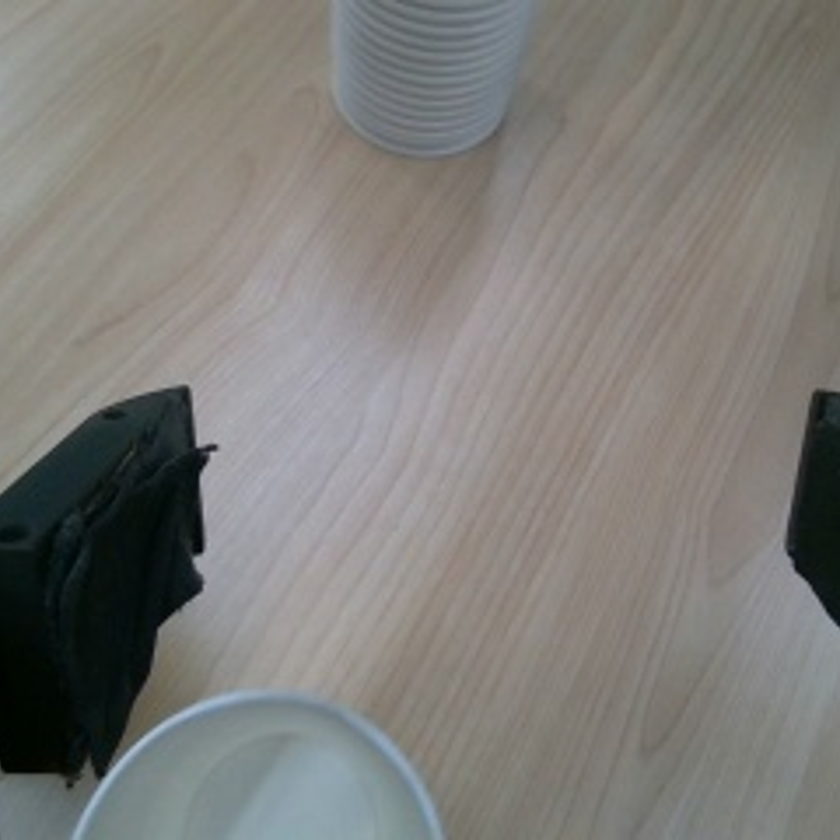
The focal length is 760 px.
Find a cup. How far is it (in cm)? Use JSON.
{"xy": [428, 54], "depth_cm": 25.5}
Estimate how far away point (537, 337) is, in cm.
27.6
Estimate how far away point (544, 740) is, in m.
0.23
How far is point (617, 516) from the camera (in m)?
0.26
